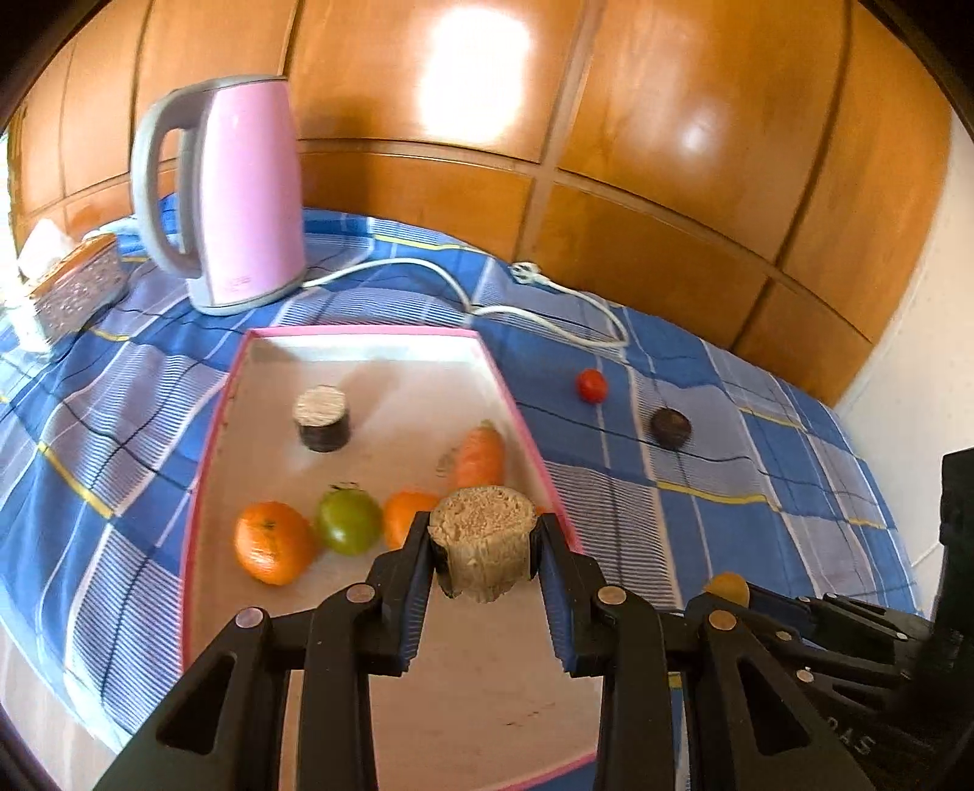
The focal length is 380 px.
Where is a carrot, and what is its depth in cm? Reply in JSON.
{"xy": [478, 465], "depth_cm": 20.2}
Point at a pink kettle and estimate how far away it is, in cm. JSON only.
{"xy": [238, 174], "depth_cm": 21.6}
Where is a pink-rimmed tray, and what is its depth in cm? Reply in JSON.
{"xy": [485, 709], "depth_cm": 13.3}
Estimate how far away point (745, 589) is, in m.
0.13
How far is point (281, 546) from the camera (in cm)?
13.8
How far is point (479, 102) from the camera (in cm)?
32.9
